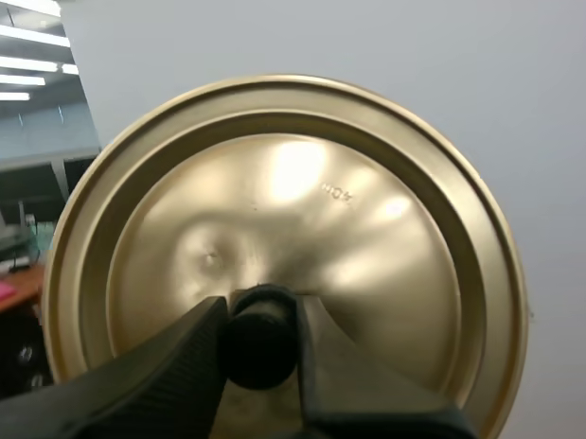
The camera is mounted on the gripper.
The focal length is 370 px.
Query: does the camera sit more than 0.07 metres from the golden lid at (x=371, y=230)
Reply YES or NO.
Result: YES
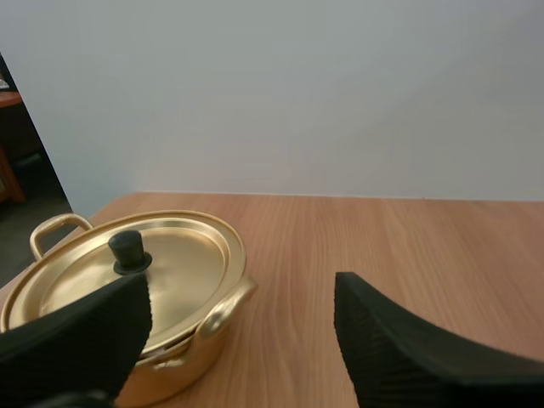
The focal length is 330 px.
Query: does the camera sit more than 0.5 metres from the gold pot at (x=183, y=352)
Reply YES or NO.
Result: NO
